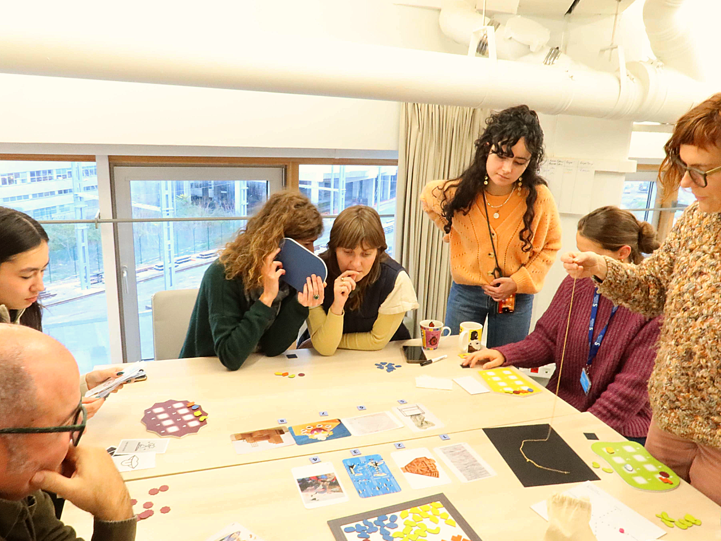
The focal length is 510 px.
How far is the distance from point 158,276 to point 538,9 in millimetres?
3026

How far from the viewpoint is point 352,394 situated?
177 centimetres

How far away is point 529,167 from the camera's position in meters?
2.32

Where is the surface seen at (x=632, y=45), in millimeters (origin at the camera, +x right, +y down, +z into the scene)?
(1942, -1609, 3623)

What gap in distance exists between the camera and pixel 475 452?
1.47m

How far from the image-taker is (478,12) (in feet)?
10.3

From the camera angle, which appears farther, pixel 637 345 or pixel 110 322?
pixel 110 322

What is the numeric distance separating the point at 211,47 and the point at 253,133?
1.04 m

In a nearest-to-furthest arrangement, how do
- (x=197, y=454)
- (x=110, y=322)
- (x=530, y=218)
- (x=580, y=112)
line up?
(x=197, y=454) < (x=530, y=218) < (x=580, y=112) < (x=110, y=322)

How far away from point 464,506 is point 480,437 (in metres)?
0.32

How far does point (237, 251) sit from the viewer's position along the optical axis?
199cm

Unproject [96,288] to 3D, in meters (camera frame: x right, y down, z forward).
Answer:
(-1.78, 0.12, 3.44)

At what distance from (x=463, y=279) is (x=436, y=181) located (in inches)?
20.5

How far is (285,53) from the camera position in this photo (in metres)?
2.26

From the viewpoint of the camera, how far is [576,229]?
355cm

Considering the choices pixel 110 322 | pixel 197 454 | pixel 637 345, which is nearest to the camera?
pixel 197 454

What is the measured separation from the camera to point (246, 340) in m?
1.89

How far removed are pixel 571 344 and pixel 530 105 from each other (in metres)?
1.40

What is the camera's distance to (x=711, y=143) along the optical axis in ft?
3.80

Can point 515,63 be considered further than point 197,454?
Yes

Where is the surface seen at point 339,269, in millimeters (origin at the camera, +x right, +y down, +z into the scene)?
(-88, -5, 2137)

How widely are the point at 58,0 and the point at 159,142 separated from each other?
0.81 m
